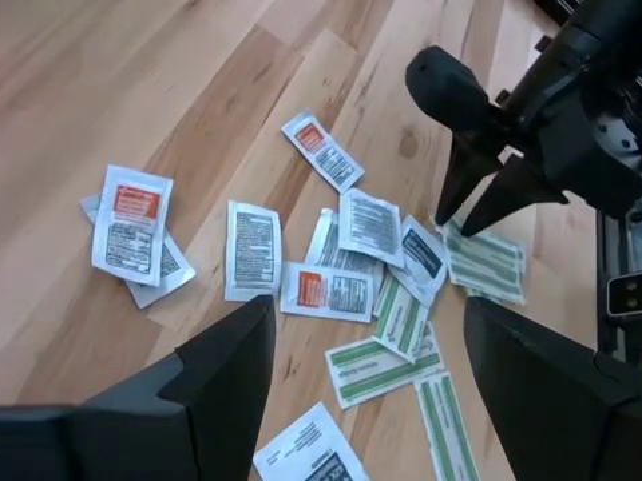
- By how much should the gripper move forward to bring its tips level with the scattered packets at (x=305, y=267)?
A: 15.5 centimetres
B: 8.4 centimetres
- A
- Left or right of the gripper: the scattered packets at (x=305, y=267)?
A: left
B: right
- A
